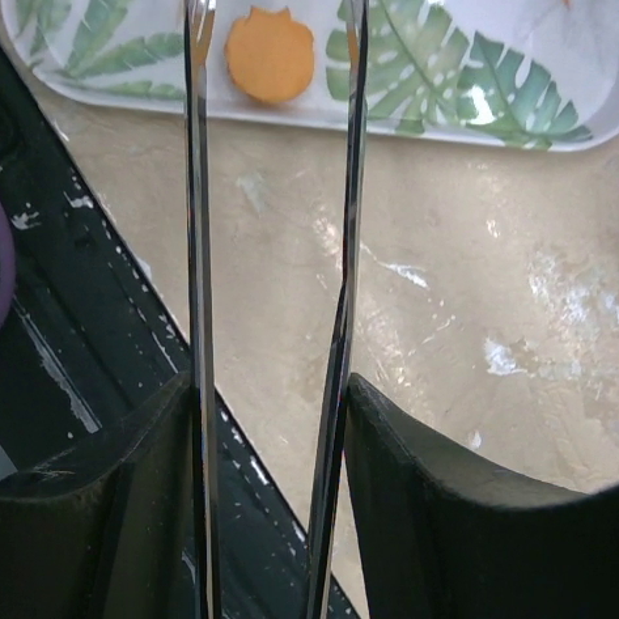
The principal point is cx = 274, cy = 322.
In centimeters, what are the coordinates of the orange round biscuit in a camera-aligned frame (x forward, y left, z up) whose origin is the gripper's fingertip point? (8.1, 0.1, 14.1)
